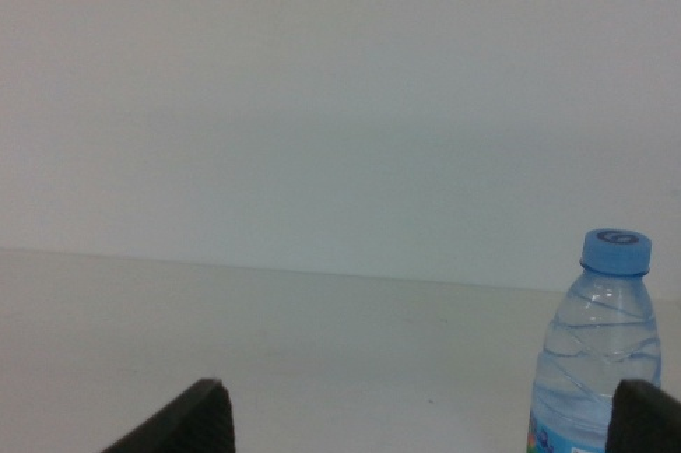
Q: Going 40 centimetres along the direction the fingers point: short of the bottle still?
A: No.
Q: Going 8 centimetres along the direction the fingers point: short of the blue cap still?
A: Yes.
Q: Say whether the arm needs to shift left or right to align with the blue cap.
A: Right.
